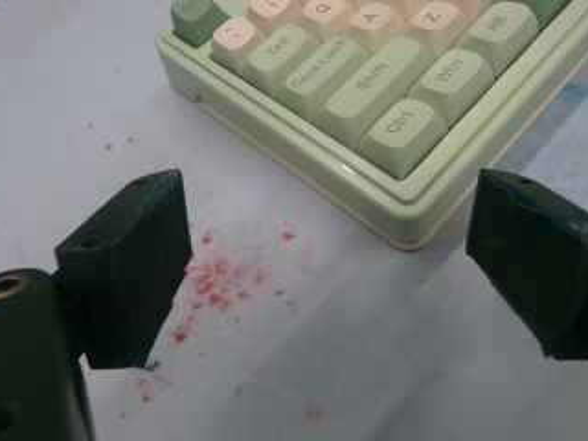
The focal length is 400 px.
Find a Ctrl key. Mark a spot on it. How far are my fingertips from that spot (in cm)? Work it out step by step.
Where the fingertips would meet: at (326, 203), depth ≈ 10.8 cm
Ctrl key: at (405, 135), depth ≈ 11.3 cm
Forward = object depth - fingertip depth = 11.3 - 10.8 = 0.5 cm
Right of the fingertips ≈ 2.3 cm
Down from the fingertips ≈ -2.0 cm
Total distance = sqrt(forward^2 + right^2 + down^2) = sqrt(0.5^2 + 2.3^2 + (-2.0)^2) = 3.1 cm
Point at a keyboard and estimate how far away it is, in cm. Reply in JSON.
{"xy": [384, 94], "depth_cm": 12.3}
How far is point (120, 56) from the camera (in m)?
0.226
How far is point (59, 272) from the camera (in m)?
0.071
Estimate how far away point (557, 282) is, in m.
0.076
